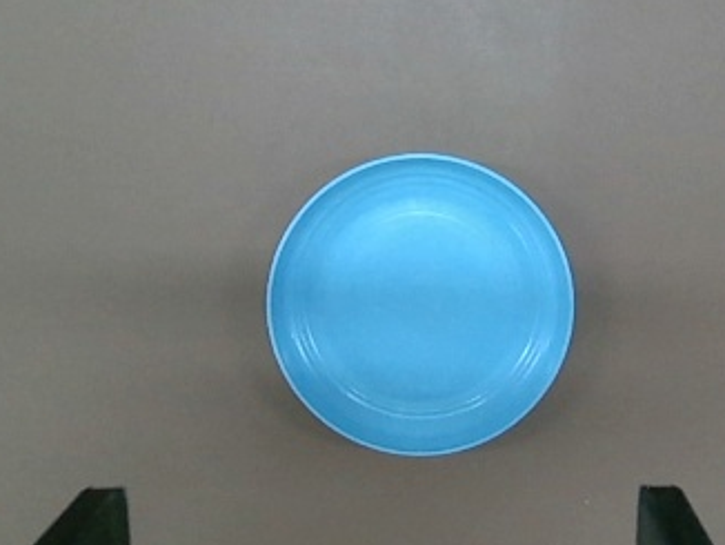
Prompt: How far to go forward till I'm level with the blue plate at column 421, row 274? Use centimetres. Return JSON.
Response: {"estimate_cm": 40.7}

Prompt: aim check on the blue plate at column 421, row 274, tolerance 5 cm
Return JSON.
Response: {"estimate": true}

